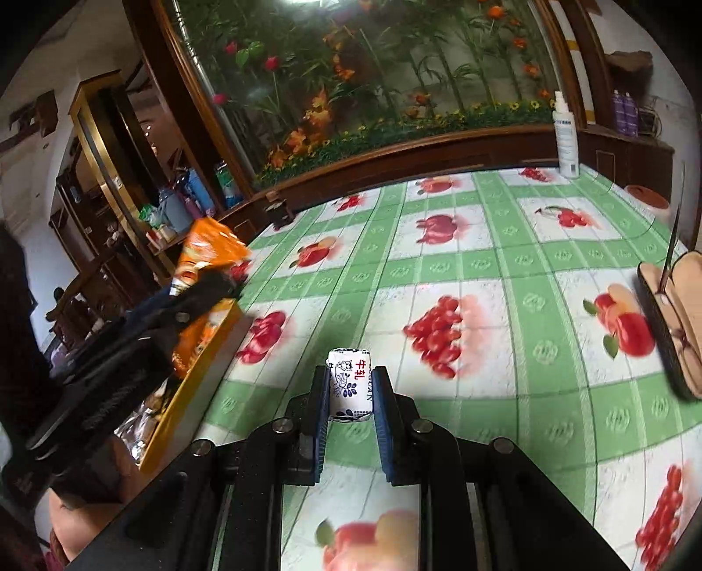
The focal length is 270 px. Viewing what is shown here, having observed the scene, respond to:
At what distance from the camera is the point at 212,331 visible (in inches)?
13.09

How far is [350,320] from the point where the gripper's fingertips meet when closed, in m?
0.160

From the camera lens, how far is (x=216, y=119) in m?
1.111

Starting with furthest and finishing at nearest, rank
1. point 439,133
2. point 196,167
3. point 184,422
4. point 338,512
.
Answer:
point 196,167
point 439,133
point 184,422
point 338,512

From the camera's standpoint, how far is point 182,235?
60.82 inches

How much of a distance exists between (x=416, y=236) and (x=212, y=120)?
4.738 ft

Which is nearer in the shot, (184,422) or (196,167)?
(184,422)

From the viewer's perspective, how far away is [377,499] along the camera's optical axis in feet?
0.472

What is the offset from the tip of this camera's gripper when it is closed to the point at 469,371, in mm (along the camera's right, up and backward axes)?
(95, -17, -62)

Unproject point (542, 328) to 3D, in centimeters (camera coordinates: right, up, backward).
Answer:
(16.8, -2.2, -18.6)

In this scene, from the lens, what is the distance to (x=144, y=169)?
154.4 centimetres

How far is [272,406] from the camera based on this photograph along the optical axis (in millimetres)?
239

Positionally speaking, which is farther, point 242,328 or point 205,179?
point 205,179

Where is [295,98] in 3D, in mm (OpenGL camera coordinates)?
(-251, 997, -1019)

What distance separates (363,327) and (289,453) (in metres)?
0.207

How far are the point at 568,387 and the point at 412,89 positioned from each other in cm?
128.7

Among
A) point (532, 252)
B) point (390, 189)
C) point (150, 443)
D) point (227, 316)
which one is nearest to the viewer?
point (150, 443)

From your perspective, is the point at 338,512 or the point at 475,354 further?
the point at 475,354

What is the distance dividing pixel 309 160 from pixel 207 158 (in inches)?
27.38

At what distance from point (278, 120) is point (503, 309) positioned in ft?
4.573

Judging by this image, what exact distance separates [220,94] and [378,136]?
92.8 cm

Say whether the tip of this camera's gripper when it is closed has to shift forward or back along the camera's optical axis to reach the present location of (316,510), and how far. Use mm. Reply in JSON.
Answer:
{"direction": "forward", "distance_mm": 20}

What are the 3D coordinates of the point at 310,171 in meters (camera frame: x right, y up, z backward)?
(-0.182, 0.661, -1.238)

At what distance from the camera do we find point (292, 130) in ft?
3.724

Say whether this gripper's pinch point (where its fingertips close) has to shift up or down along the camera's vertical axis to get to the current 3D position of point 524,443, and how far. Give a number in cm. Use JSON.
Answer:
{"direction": "down", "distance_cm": 5.6}

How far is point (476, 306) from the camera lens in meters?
0.236

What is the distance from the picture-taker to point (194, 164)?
1293 mm
